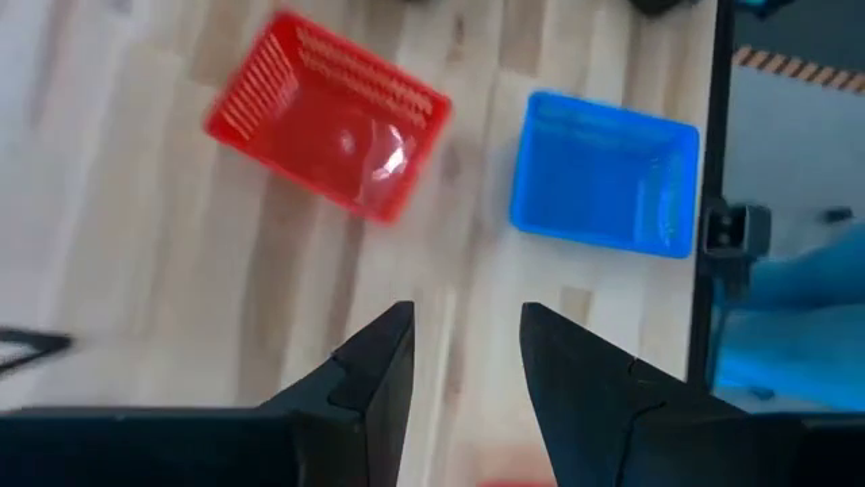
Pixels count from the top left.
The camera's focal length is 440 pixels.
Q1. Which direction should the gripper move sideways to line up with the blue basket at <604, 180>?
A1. right

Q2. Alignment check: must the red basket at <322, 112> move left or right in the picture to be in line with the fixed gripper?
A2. right

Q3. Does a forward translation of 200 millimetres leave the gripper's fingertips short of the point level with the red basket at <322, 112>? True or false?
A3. true

